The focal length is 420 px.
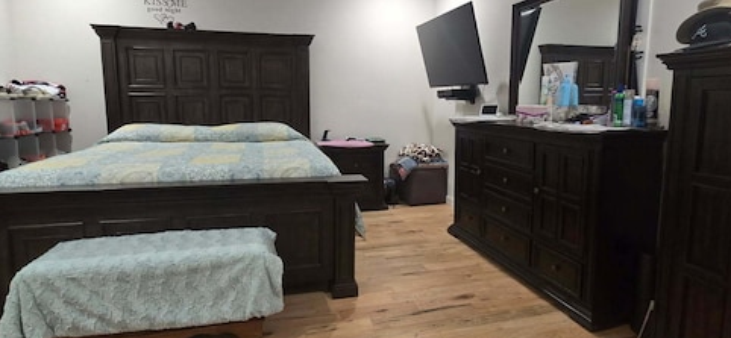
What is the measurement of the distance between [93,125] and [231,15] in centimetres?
173

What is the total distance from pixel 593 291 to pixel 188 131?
3.25 metres

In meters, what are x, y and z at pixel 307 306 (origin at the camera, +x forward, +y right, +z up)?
(2.36, -0.32, -0.76)

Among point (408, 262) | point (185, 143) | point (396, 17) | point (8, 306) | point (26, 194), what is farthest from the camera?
point (396, 17)

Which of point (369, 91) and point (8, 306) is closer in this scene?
point (8, 306)

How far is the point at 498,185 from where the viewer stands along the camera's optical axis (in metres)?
2.88

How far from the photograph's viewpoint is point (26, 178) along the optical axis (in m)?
2.15

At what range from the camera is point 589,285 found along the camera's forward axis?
213 cm

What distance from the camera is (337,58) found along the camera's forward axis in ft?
15.1

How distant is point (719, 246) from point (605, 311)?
2.56 ft

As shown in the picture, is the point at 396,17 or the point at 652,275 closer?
the point at 652,275

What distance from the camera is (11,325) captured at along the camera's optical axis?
172 centimetres

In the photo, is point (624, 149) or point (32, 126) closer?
point (624, 149)

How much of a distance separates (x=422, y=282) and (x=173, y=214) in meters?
1.50

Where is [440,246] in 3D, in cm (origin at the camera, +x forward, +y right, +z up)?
(328, 59, -60)

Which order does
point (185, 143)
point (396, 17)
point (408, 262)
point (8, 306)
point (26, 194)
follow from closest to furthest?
point (8, 306)
point (26, 194)
point (408, 262)
point (185, 143)
point (396, 17)

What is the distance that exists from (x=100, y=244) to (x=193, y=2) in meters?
3.00

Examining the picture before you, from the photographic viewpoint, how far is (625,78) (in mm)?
2323

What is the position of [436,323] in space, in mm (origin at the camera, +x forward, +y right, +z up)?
(2182, 365, -791)

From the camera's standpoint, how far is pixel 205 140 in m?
3.67

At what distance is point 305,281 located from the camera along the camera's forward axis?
8.04 feet

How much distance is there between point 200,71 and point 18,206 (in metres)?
2.29

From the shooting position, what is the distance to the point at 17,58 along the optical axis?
12.9ft
